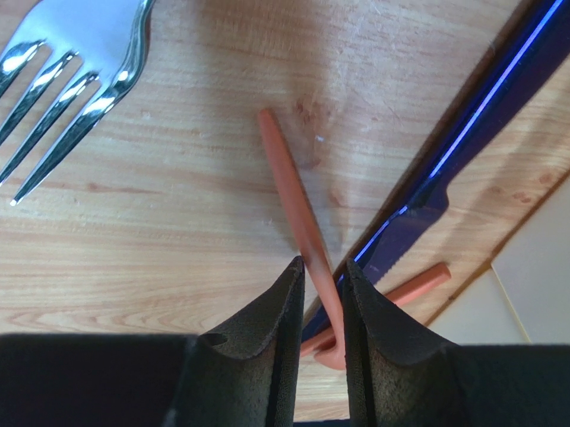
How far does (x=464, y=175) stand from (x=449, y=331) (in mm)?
97

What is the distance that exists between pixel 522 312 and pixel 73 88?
0.547ft

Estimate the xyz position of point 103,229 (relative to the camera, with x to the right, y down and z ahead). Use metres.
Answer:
(-0.061, 0.006, 0.137)

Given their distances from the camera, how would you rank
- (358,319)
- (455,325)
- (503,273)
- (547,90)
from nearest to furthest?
(358,319) → (547,90) → (503,273) → (455,325)

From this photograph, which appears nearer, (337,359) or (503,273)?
(503,273)

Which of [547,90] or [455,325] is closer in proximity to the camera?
[547,90]

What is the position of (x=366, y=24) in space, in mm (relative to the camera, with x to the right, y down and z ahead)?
(20, -46, 91)

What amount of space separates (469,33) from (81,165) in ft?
0.370

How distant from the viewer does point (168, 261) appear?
6.00 inches

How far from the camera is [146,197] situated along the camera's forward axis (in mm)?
128

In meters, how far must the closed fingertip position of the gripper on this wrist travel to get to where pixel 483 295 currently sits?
0.080

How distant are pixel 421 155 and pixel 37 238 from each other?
0.132 metres

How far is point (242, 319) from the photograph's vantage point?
87mm

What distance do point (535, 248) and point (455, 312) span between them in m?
0.059

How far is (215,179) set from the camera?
0.124m

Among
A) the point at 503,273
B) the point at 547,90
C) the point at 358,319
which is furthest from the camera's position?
the point at 503,273

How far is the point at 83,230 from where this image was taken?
0.450 feet

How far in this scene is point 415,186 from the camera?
130 millimetres

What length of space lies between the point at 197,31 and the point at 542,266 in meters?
0.141

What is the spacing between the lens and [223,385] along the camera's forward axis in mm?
42

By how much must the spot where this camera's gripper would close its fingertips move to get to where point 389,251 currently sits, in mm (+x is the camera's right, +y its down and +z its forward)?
(28, -5, 8)

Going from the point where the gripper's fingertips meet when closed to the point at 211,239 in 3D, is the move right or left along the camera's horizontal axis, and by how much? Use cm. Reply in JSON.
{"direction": "left", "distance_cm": 4.2}

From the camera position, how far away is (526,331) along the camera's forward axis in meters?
0.140

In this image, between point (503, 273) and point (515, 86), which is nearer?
point (515, 86)

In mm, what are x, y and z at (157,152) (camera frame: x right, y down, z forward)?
(-37, -18, 116)

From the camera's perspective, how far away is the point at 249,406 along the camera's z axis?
0.053 metres

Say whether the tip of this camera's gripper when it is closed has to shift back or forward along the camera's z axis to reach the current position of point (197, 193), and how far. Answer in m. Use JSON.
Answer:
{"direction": "back", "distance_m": 0.020}
